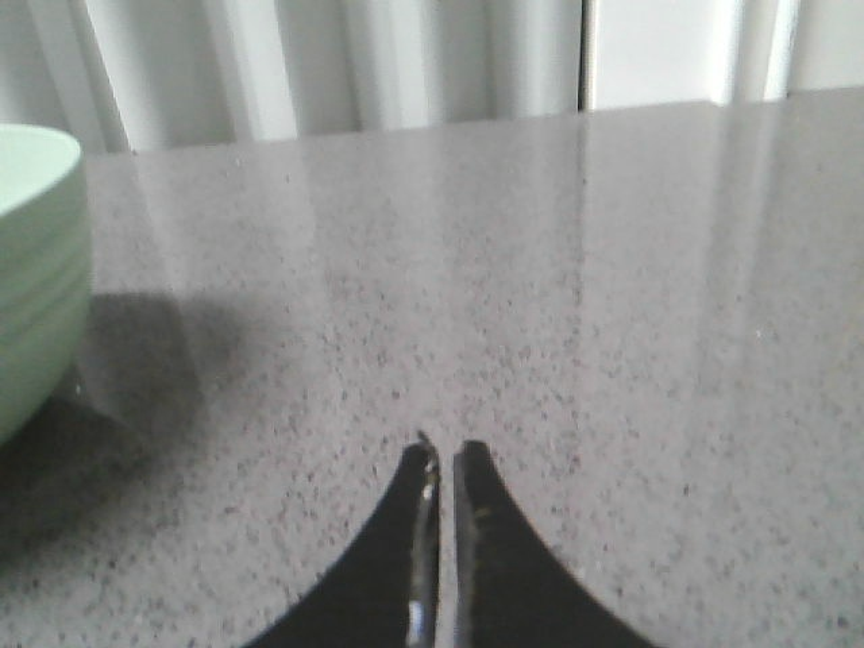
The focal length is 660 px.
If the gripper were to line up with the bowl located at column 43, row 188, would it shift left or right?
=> Left.
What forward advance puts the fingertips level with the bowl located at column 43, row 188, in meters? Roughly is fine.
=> Around 0.10 meters.
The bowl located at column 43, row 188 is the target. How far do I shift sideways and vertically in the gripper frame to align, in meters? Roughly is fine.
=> 0.11 meters to the left / 0.04 meters up.
